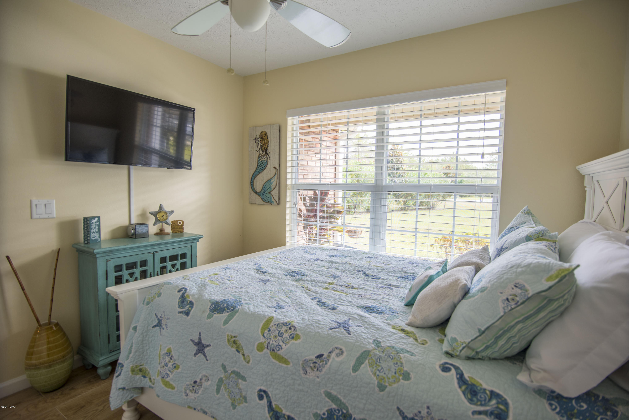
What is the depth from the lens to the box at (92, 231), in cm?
199.9
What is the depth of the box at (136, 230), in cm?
226.8
